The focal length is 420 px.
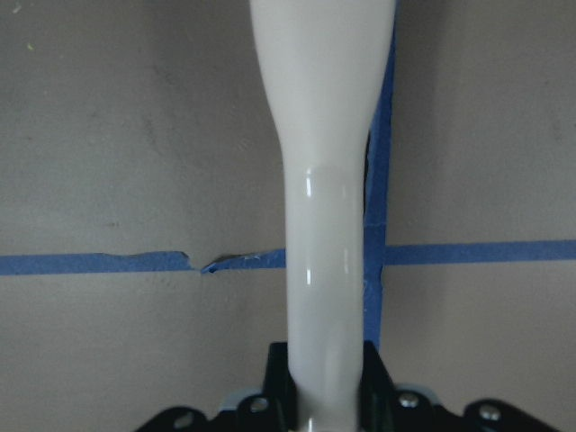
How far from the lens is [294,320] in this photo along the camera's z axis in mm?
126

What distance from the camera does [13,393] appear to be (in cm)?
21.6

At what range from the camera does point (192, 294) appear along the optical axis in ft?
0.64

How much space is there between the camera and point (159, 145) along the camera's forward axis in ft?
0.56

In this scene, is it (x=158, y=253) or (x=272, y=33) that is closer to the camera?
(x=272, y=33)

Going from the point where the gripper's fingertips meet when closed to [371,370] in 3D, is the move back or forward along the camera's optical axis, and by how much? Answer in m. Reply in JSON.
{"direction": "back", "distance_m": 0.027}

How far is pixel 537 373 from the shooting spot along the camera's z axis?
21.0cm

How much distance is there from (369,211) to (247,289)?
2.59 inches

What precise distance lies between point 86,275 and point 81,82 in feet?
0.28

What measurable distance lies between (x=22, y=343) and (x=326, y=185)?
0.18 m

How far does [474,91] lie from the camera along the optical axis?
0.16 meters

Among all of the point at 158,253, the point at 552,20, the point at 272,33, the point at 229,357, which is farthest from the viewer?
the point at 229,357

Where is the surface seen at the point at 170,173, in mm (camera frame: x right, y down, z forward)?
(-49, -18, 174)

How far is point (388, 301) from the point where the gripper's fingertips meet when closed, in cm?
5.2

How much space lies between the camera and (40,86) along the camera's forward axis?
6.35 inches

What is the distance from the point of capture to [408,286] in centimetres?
19.2

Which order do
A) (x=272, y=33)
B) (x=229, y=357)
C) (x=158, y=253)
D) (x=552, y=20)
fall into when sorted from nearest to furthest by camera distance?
1. (x=272, y=33)
2. (x=552, y=20)
3. (x=158, y=253)
4. (x=229, y=357)

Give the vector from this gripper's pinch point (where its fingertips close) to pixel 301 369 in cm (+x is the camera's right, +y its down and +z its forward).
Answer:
(-0.8, -1.2, -3.6)

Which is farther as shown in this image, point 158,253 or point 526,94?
point 158,253

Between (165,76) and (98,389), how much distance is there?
16.1 cm

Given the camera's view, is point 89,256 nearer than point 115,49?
No

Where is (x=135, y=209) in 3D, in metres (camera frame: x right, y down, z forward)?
(-0.066, -0.004, 0.179)

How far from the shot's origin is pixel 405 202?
177 mm

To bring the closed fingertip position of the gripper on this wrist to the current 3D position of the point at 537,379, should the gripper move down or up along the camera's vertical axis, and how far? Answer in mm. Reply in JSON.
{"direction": "down", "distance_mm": 25}

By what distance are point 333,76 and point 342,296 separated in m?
0.06

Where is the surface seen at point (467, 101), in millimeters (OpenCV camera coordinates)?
(69, -45, 163)
